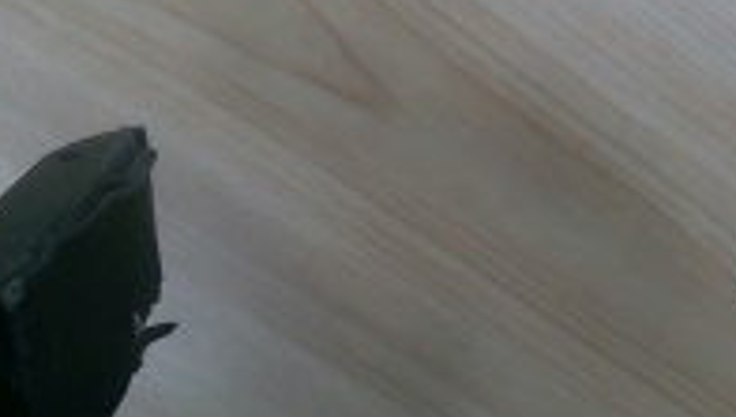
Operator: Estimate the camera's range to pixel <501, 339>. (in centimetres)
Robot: I'd estimate 13.8cm.
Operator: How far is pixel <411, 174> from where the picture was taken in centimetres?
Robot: It's about 13.1cm away.
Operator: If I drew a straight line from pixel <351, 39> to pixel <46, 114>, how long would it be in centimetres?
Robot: That's roughly 5.0cm.
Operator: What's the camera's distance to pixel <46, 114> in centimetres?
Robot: It's 12.9cm away.
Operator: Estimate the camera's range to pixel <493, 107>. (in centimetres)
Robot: Roughly 12.8cm.
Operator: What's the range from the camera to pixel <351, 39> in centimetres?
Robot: That's 12.5cm.
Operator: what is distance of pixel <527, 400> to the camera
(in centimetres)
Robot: Its depth is about 14.1cm.
